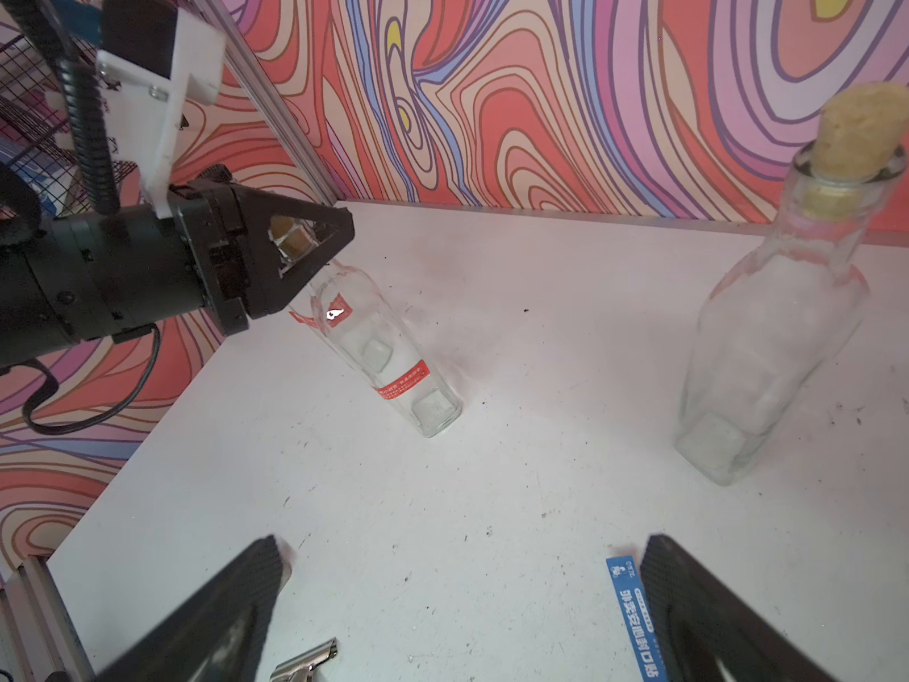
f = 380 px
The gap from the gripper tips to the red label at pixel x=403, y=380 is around 26.6 centimetres.
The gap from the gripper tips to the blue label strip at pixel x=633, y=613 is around 27.5 centimetres.
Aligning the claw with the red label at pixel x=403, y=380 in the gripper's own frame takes 5.8 centimetres left and 10.2 centimetres down.
